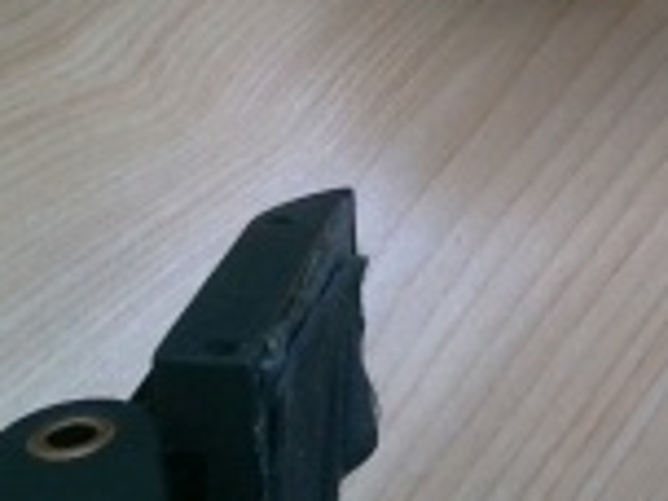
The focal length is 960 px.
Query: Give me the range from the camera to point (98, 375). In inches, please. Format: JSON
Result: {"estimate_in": 7.1}
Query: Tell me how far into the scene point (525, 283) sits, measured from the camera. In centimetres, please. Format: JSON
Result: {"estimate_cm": 19.5}
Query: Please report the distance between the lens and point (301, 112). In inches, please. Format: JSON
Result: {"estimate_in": 8.1}
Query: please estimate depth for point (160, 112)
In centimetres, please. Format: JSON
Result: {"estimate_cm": 20.3}
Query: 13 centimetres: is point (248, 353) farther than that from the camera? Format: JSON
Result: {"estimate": false}
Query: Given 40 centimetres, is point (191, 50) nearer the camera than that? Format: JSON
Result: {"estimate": true}
